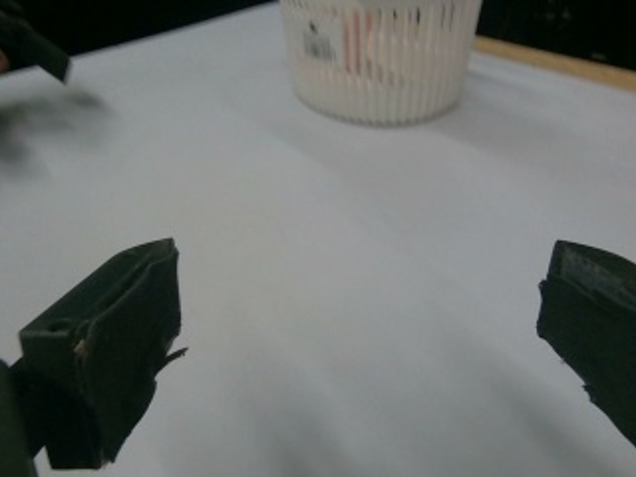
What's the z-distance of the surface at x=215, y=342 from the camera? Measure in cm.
Roughly 19.2 cm
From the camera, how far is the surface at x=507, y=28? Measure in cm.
Roughly 143.0 cm
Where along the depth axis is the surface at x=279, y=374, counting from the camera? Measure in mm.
Roughly 178 mm
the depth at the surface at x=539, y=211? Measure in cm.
Roughly 24.5 cm
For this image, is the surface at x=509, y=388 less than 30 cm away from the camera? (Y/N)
Y
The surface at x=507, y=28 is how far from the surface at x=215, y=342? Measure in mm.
Roughly 1594 mm
